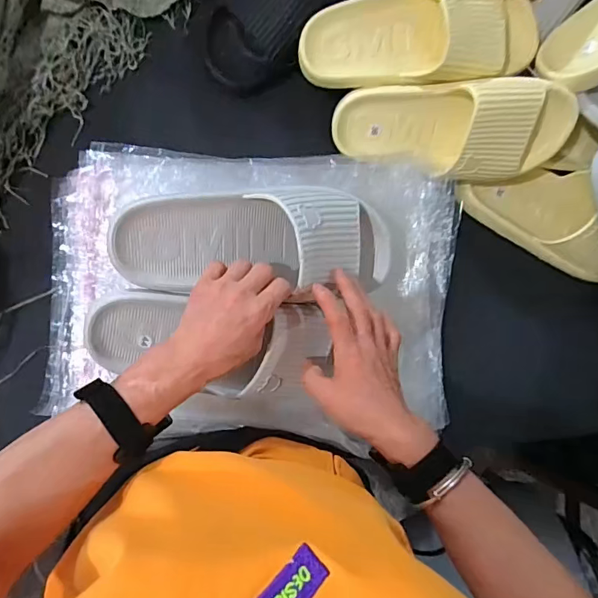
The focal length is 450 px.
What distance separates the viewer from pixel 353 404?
37.6cm

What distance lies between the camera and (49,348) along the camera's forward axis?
17.86 inches

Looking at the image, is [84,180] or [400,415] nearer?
[400,415]

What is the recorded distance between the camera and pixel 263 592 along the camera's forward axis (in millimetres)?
164

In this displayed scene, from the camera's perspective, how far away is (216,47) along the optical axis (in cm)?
54.2

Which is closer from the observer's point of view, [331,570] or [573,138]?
[331,570]

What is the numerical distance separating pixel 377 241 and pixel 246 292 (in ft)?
0.59

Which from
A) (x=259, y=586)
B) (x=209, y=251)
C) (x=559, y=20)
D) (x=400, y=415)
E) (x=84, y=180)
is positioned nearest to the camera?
(x=259, y=586)

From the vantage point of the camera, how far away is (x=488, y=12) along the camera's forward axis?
1.608 feet

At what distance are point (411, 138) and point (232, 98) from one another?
0.21 metres

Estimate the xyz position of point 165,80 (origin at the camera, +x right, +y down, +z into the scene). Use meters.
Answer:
(-0.159, -0.256, 0.534)

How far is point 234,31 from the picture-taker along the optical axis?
54.3 cm

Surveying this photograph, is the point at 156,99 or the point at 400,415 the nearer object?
the point at 400,415

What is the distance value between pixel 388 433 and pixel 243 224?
0.23m

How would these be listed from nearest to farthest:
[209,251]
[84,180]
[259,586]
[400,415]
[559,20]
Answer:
[259,586] → [400,415] → [209,251] → [84,180] → [559,20]

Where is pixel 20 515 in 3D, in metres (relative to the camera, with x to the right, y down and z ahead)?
(-0.173, 0.135, 0.253)

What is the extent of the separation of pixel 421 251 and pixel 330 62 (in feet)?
0.76

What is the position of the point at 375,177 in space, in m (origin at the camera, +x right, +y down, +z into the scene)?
(0.081, -0.130, 0.507)

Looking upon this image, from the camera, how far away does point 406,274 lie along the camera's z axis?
20.44 inches

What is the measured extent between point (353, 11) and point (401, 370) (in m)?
0.39

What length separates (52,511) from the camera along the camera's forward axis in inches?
10.68

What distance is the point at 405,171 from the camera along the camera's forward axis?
509 millimetres

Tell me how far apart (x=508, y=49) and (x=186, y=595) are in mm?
582
